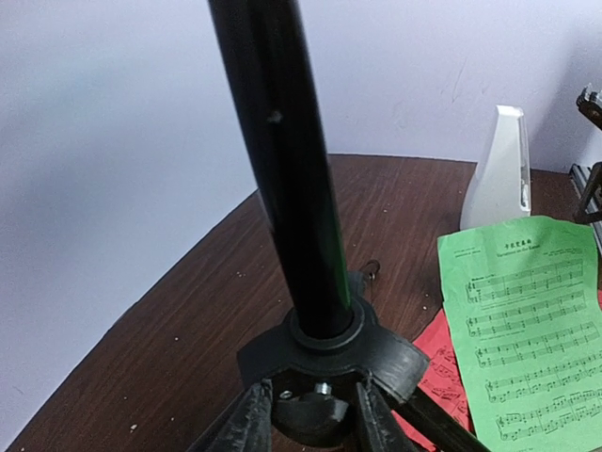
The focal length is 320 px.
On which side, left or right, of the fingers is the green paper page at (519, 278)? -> right
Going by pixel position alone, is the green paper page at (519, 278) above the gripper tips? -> yes
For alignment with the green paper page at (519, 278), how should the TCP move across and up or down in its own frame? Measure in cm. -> right by 24.8, down by 9.6
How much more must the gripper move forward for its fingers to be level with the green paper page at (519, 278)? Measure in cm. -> 21.1
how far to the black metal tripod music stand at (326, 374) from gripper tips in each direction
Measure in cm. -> right by 0.4, up by 1.0, forward by 0.2
